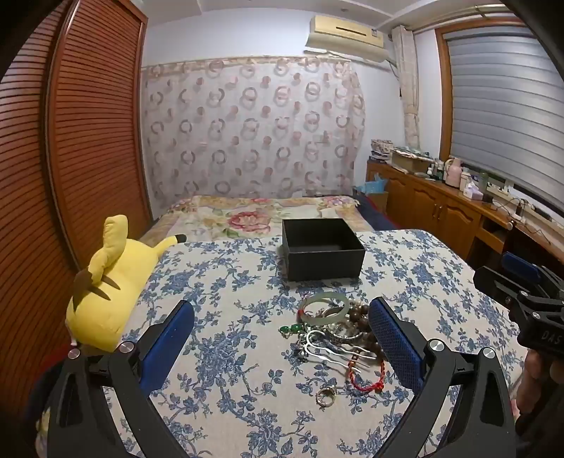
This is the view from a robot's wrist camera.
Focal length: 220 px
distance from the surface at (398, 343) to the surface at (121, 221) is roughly 69cm
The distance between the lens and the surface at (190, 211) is 127cm.
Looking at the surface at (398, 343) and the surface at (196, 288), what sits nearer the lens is the surface at (398, 343).
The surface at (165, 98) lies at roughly 159cm from the camera.
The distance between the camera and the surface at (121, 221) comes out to 51cm.
